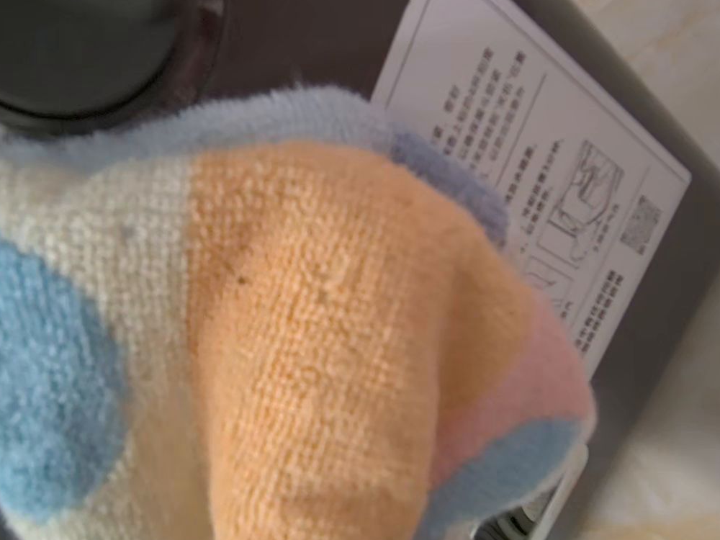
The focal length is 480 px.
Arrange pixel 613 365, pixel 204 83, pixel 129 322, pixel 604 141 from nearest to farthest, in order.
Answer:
pixel 129 322, pixel 204 83, pixel 604 141, pixel 613 365

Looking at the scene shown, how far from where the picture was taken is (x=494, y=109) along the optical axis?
12.3cm

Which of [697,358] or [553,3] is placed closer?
[553,3]

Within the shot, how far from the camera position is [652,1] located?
0.857 feet

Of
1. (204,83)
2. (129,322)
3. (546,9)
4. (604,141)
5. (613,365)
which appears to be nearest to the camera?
(129,322)

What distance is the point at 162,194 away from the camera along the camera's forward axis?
0.060 m

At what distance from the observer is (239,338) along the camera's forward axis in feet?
0.203

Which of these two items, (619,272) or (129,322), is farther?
(619,272)

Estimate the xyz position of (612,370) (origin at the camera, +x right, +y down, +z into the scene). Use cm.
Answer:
(8.4, 3.3, 17.5)

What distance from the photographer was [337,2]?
0.099m

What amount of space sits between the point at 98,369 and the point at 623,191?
0.148 m

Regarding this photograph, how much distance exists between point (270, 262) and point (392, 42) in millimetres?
64

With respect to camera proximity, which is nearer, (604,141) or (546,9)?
(546,9)

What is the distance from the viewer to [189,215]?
0.198ft

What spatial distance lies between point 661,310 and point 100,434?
0.182m

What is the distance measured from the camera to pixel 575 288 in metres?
0.154

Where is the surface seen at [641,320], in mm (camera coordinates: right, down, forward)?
(93, 17, 176)

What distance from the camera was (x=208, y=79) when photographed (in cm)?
9.1

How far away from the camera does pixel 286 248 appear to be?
62 mm

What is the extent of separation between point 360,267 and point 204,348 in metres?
0.023

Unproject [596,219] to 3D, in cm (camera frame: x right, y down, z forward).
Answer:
(6.6, -1.3, 15.1)

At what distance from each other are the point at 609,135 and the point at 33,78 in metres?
0.139
